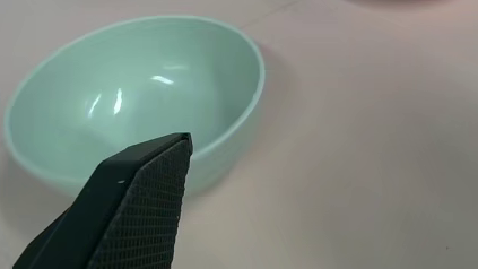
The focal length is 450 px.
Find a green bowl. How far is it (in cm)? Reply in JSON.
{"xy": [135, 97], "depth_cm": 29.4}
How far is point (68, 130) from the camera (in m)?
0.262
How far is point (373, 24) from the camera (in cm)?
36.7
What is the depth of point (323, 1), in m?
0.397
